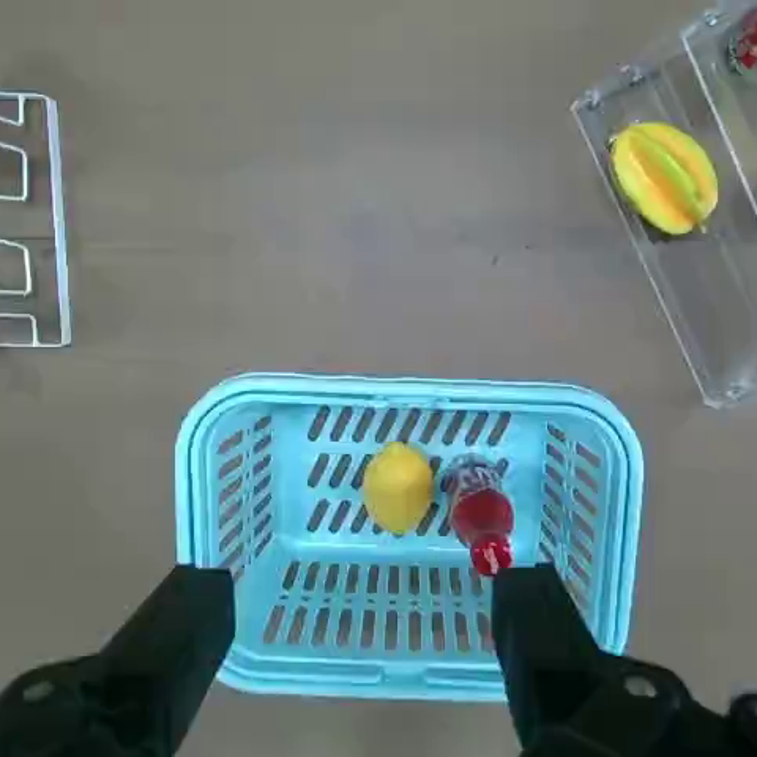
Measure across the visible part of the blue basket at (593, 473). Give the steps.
Physical size ≈ 32.2 cm
Opposite edges: (176, 530), (639, 547)
Size in pixels = √((639 - 176)² + (547 - 530)²) = 463 px
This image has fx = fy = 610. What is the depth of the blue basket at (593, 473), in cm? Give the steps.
Distance from the camera = focal length · physical size / size in pixels = 610 · 32.2 / 463 = 42.4 cm
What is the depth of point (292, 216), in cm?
56.5
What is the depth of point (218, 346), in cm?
58.4
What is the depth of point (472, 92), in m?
0.547
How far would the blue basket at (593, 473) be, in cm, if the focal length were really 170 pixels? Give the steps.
Distance from the camera = focal length · physical size / size in pixels = 170 · 32.2 / 463 = 11.8 cm
